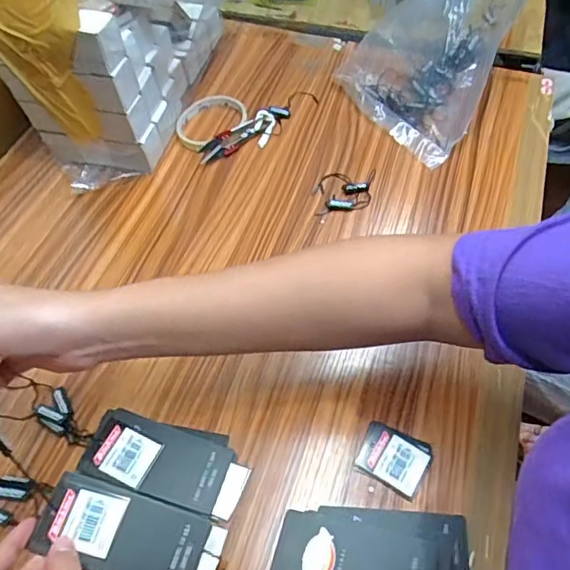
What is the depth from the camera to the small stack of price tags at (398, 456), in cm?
40.9
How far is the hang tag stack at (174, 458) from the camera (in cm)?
40.6
